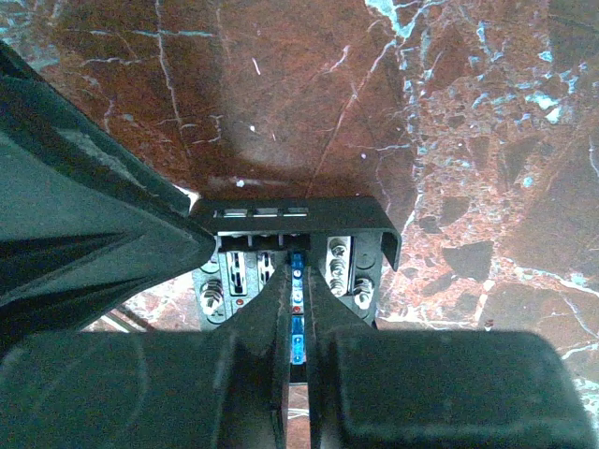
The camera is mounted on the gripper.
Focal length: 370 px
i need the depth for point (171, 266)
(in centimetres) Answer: 12.2 cm
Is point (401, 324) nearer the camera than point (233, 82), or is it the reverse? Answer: Point (233, 82)
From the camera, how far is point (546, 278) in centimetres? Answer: 19.5 cm
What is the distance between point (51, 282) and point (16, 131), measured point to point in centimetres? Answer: 4.7 cm
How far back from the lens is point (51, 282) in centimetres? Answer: 9.4 cm
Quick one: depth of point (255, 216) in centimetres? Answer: 15.0 cm
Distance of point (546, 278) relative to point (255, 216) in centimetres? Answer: 15.9 cm
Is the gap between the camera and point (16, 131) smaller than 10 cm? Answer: Yes
